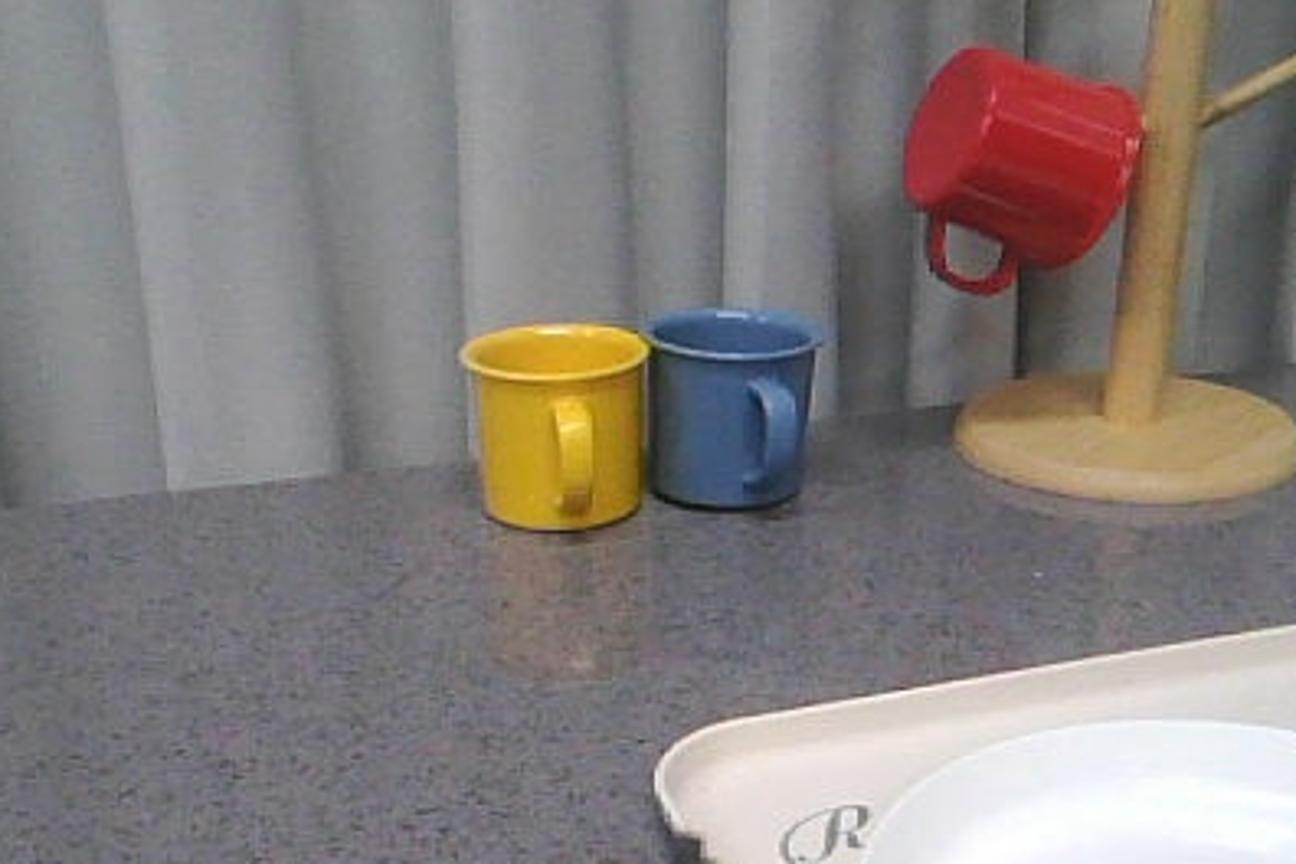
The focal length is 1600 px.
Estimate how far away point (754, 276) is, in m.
0.724
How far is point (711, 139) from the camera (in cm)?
71.2
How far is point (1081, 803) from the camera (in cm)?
43.4
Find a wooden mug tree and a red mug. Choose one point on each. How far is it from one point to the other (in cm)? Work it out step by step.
Wooden mug tree: at (1127, 433), depth ≈ 70.9 cm
Red mug: at (1016, 148), depth ≈ 61.7 cm
Difference in the image plane ≈ 12.0 cm
Depth difference = 70.9 − 61.7 = 9.2 cm
Total distance = √(difference in the image plane² + depth difference²) = √(12.0² + 9.2²) = 15.1 cm
